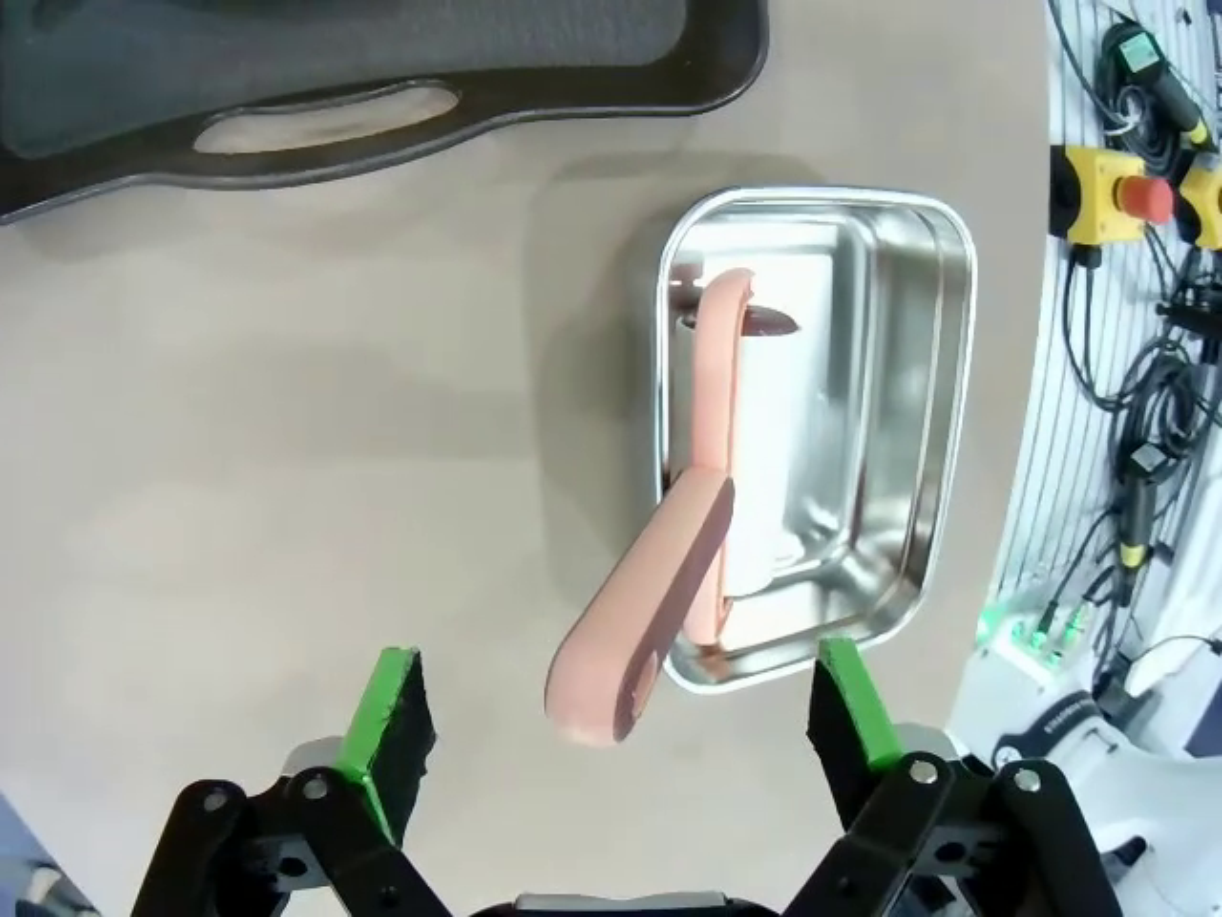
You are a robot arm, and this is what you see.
> 11 millimetres wide hole, the handle near <608, 660> pass or not
(1) No
(2) Yes
(1) No
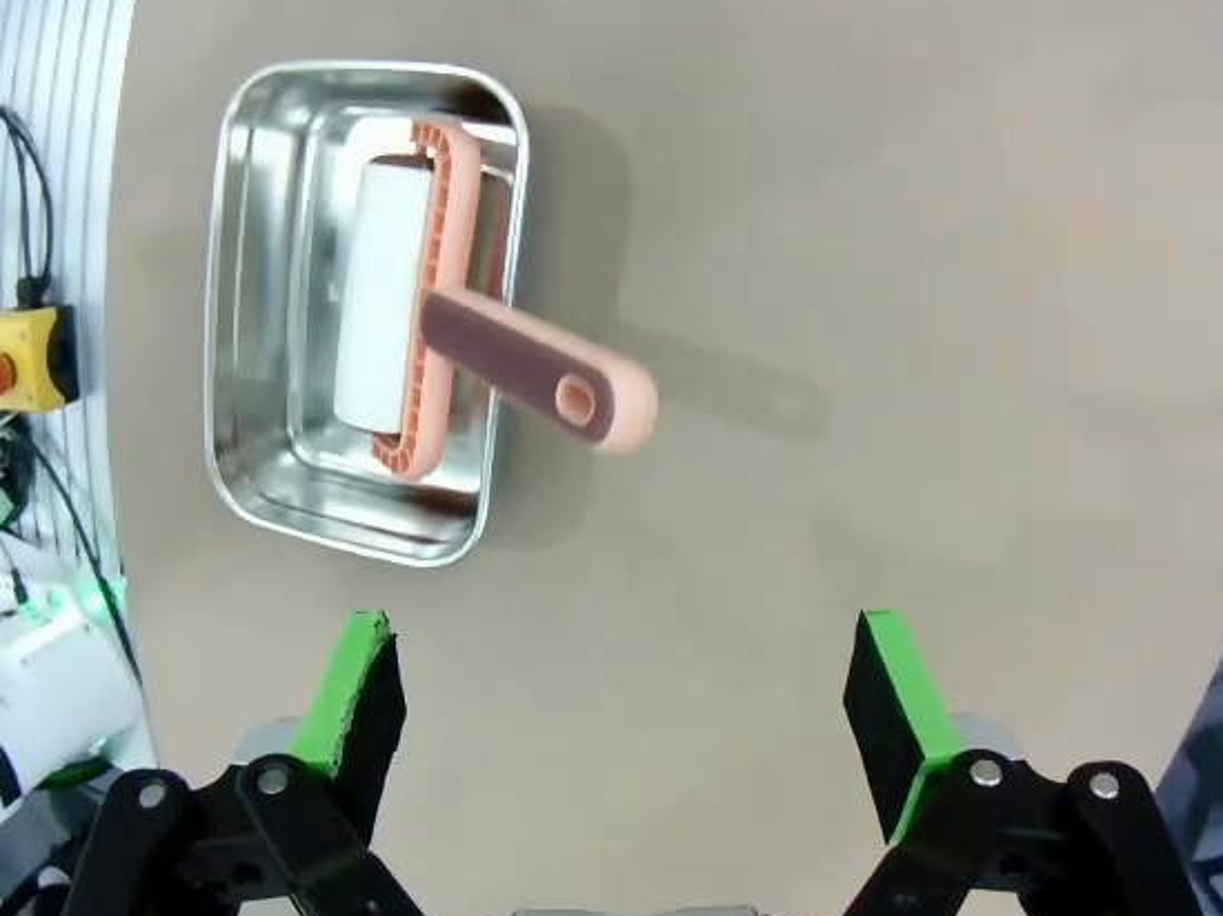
> 10 millimetres wide hole, the roller handle pass or not
(1) Yes
(2) No
(2) No
